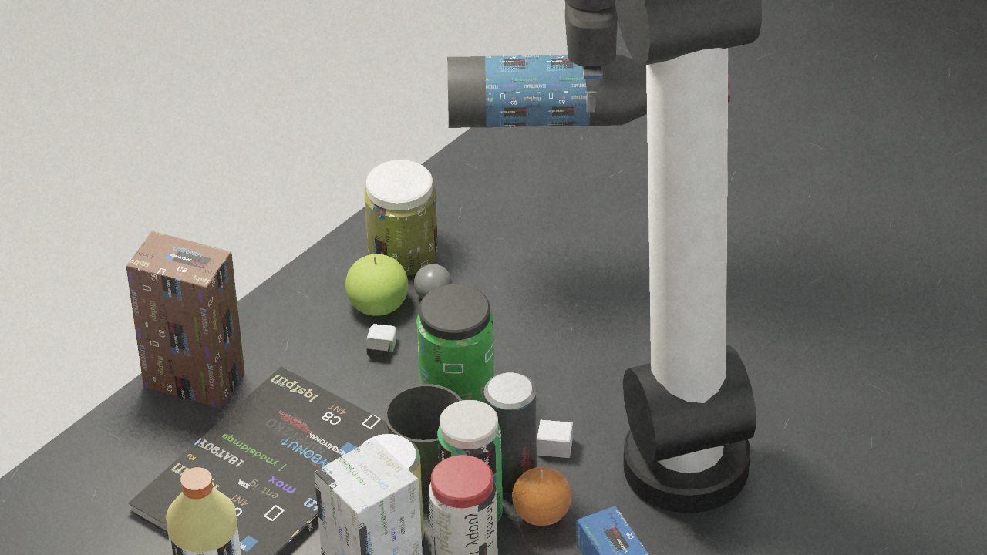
The distance separating the bottle at (542, 92) and the jar at (463, 507) is roughly 1.6 feet.
The box at (186, 318) appears at a camera distance of 9.5 feet.
The camera is separated from the jar at (463, 507) by 8.9 feet.
By my estimate, the spot at pixel (628, 444) is 9.4 feet from the camera.
